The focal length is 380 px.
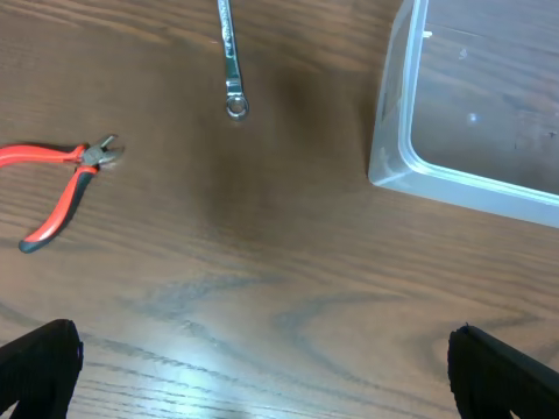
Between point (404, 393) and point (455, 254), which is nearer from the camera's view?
point (404, 393)

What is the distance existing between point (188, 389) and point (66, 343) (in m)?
0.222

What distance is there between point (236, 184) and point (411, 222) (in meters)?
0.149

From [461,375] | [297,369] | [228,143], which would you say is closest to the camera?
[461,375]

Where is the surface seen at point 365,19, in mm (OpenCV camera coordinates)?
(77, -173, 345)

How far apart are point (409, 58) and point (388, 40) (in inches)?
4.90

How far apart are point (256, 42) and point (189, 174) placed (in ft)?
0.431

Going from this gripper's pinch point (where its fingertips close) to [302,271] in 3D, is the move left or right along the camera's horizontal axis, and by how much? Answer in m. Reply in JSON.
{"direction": "right", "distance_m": 0.022}

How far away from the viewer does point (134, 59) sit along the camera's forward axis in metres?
0.316

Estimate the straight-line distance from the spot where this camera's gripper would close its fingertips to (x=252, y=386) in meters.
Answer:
0.220

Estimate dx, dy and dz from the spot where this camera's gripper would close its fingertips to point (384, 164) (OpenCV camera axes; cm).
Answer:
(8.1, -6.6, 18.2)

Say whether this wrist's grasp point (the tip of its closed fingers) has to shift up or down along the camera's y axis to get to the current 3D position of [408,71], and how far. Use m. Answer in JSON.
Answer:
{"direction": "up", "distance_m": 0.119}

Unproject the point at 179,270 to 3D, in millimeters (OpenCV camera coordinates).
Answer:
(-79, 48, 295)

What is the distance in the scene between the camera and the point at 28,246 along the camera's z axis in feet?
0.919

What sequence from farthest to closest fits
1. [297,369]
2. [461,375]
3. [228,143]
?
[228,143] > [297,369] > [461,375]

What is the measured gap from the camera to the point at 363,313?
1.002ft

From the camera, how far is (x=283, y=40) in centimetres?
33.3

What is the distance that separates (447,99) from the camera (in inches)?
13.33

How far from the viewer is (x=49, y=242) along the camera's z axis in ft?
0.943

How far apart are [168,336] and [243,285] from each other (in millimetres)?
70

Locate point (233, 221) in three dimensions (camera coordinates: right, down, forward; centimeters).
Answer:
(-3.7, 1.0, 30.5)

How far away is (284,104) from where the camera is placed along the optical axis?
1.065 ft

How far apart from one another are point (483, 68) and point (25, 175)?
0.405 m

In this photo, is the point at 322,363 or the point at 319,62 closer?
the point at 322,363

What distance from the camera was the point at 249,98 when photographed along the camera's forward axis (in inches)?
12.68

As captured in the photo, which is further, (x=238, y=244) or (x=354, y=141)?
(x=354, y=141)

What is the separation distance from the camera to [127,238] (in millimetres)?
295
